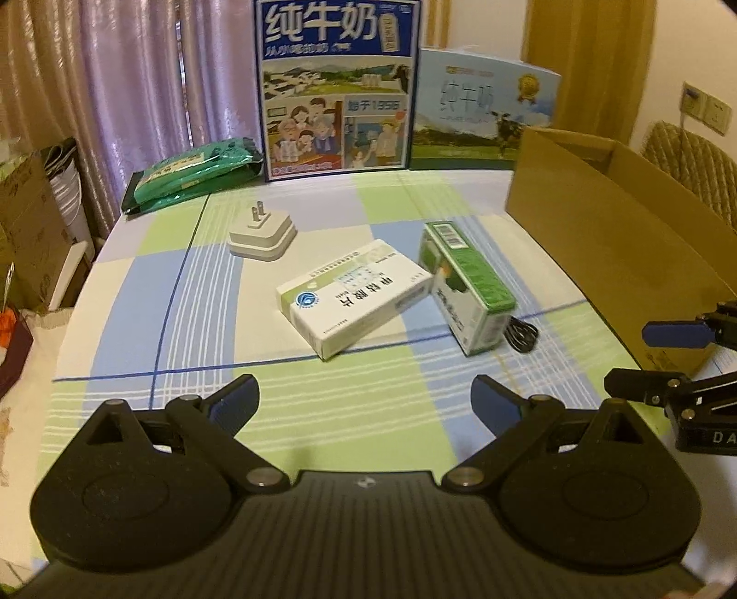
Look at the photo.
<question>Estimate the extra distance from the camera to the surface at <421, 143> compared with the surface at <290, 297>. Answer in metres.</question>
<answer>0.216m</answer>
<question>Which of the two, the surface at <442, 449> or the surface at <195, 116>, is further from the camera?</question>
<answer>the surface at <195, 116></answer>
<question>Is the surface at <313, 188> in excess of 1m from the lens? Return a boolean.</question>
<answer>false</answer>
<question>distance from camera to the surface at <198, 98>, in metres?</question>
<answer>1.045m</answer>
<question>how far between the surface at <195, 116> and the surface at <421, 143>
Answer in metres.</question>
<answer>1.068m</answer>
<question>how far away is the surface at <575, 392> from the camera in this shot
Answer in metres.</question>
<answer>0.243m</answer>
<question>need distance the surface at <313, 188> to the surface at <198, 98>
Answer in metres.</question>
<answer>1.008m</answer>
